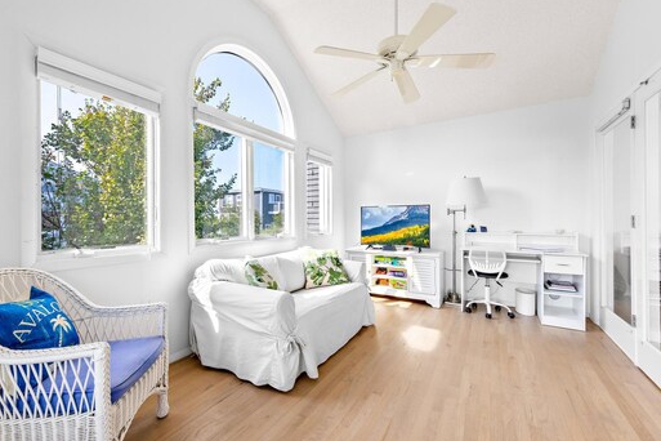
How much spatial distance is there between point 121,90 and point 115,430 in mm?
2052

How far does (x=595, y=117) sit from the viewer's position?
3672 millimetres

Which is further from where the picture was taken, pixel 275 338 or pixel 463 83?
pixel 463 83

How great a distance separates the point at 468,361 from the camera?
2586 mm

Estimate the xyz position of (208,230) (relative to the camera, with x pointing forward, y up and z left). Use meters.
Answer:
(2.93, -0.09, 1.17)

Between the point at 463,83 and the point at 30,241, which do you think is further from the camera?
the point at 463,83

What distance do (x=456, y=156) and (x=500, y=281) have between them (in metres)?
1.77

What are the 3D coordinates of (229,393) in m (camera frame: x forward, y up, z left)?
(2.03, -1.14, 0.67)

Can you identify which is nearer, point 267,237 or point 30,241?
point 30,241

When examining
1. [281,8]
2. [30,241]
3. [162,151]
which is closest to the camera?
[30,241]

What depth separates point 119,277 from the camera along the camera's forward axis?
211 centimetres

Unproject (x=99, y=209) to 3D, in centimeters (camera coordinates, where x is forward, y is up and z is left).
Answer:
(210, 7, 160)

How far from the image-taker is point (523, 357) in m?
2.68

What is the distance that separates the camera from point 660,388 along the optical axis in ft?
7.27

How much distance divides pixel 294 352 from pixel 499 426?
123 centimetres

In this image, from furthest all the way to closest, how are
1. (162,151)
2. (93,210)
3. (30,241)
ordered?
1. (162,151)
2. (93,210)
3. (30,241)

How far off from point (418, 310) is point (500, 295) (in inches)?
45.0

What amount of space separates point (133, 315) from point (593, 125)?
4.79 metres

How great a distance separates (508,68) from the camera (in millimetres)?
3710

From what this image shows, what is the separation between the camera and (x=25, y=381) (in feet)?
3.54

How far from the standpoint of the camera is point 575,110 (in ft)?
13.2

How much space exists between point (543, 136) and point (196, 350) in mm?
4563

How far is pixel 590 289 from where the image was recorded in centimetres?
376
